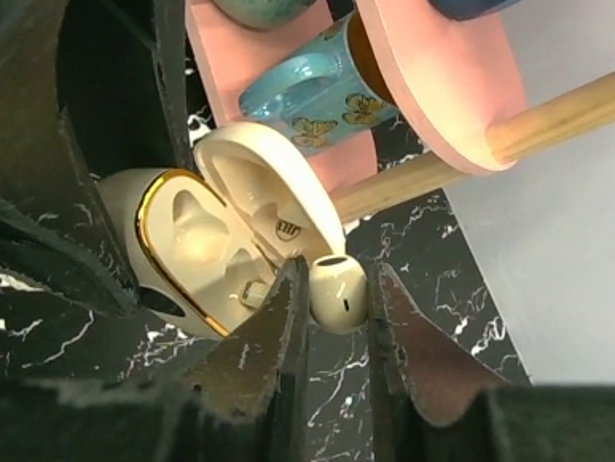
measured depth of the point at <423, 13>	42.4 centimetres.
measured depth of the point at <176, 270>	13.6 centimetres.
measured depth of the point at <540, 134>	40.7 centimetres.
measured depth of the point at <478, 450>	3.7 centimetres.
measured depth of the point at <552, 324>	71.5 centimetres.
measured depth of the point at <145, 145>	13.9 centimetres.
